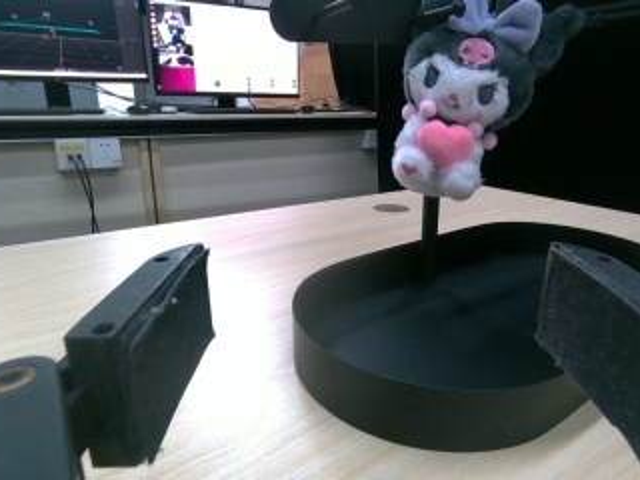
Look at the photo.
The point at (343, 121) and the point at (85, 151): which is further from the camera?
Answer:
point at (343, 121)
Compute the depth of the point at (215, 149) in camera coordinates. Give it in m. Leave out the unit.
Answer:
1.47
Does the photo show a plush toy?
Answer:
yes
